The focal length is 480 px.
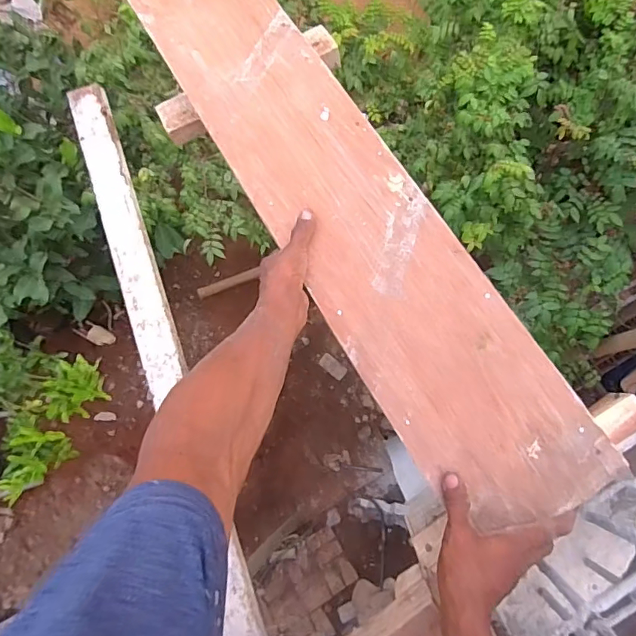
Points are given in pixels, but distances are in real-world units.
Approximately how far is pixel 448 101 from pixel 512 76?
10.20 inches

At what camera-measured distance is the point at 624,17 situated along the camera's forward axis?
1483 millimetres

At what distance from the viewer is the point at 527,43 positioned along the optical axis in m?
1.528

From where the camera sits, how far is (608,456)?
44.3 cm

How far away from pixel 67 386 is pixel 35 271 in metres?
0.461

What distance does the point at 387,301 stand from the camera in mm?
523

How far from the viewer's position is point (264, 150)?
1.979 ft

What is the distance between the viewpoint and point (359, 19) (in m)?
1.814

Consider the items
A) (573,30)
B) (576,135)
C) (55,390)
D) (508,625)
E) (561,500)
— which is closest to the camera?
(561,500)

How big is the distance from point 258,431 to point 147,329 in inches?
8.01

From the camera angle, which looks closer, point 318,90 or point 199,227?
point 318,90

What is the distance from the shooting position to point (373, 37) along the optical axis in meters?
1.770

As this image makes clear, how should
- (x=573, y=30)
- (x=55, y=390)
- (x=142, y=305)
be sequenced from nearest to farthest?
(x=142, y=305)
(x=573, y=30)
(x=55, y=390)

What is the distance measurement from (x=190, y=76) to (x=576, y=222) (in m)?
1.517

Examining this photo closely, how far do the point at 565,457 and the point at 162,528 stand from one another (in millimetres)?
385

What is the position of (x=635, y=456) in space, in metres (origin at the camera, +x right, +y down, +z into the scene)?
(0.573, 0.249, 0.802)

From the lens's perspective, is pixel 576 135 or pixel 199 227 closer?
pixel 576 135

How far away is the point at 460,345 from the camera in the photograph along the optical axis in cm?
49.6

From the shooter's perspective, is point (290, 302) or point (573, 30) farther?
point (573, 30)

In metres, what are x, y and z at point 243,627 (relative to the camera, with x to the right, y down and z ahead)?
(-0.064, 0.278, 0.446)

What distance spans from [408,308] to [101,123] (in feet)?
1.308

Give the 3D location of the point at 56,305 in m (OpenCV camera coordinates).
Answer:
(-1.325, -0.070, 2.634)

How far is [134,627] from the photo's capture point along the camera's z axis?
195 mm
